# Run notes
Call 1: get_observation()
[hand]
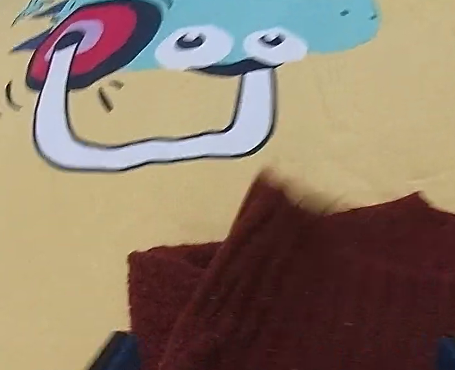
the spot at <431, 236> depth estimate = 9.2 inches
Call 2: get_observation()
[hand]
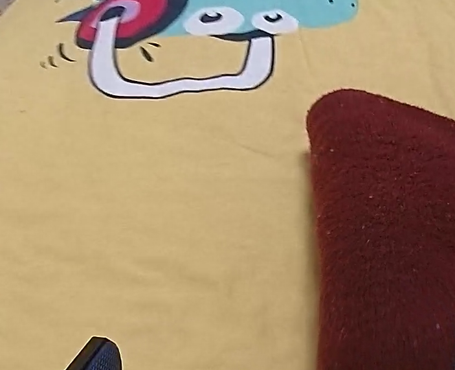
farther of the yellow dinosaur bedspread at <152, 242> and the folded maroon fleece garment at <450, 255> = the yellow dinosaur bedspread
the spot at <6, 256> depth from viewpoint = 13.2 inches
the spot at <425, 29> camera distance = 19.8 inches
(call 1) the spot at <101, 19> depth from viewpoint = 20.1 inches
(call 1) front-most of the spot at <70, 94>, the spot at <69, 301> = the spot at <69, 301>
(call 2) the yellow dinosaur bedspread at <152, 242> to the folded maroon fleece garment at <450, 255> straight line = 9.1 inches
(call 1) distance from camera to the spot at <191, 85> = 15.0 inches
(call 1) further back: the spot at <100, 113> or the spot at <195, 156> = the spot at <100, 113>
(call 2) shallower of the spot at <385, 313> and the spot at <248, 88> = the spot at <385, 313>
